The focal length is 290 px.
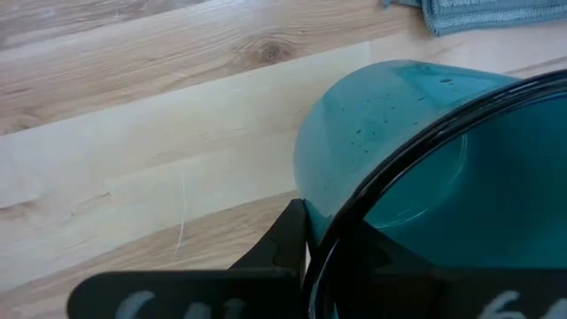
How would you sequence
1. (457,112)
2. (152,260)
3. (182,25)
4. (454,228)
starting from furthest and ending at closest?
1. (152,260)
2. (182,25)
3. (454,228)
4. (457,112)

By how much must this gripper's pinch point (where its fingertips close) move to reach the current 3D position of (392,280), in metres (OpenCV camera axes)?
(0.007, 0.000, -0.062)

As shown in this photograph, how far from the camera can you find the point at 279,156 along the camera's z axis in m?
0.207

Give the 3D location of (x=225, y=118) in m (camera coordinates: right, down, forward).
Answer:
(-0.041, -0.030, 0.194)

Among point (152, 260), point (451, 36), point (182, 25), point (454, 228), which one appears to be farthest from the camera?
point (152, 260)

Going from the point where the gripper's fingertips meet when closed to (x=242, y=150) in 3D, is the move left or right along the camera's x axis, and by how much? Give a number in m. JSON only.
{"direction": "left", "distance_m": 0.041}

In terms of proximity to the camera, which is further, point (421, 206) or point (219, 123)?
point (219, 123)

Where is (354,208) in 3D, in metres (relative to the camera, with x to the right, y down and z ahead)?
(0.017, 0.011, 0.071)

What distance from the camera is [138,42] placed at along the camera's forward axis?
0.565 ft

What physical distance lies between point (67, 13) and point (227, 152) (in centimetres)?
12.1

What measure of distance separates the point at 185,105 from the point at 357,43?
12.1 centimetres

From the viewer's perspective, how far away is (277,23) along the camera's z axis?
17.9 cm

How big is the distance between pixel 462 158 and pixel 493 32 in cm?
11.8

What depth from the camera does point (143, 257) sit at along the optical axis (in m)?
0.218

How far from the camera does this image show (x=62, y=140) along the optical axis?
18.4 centimetres

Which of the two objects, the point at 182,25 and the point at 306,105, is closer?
the point at 182,25

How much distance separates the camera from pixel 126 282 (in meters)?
0.035

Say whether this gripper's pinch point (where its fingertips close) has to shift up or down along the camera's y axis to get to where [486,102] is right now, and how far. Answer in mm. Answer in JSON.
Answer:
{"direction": "up", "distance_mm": 33}

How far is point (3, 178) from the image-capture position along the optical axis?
0.186m

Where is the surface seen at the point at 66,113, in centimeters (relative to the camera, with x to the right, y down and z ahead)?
(-13.9, -3.1, 17.9)

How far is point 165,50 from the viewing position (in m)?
0.175

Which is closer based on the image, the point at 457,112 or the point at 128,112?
the point at 457,112

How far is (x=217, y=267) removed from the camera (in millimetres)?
230

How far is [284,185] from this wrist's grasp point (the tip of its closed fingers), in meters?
0.106

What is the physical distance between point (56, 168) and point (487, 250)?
0.830 feet

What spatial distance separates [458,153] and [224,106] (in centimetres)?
14.1

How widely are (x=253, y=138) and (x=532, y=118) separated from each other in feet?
0.491
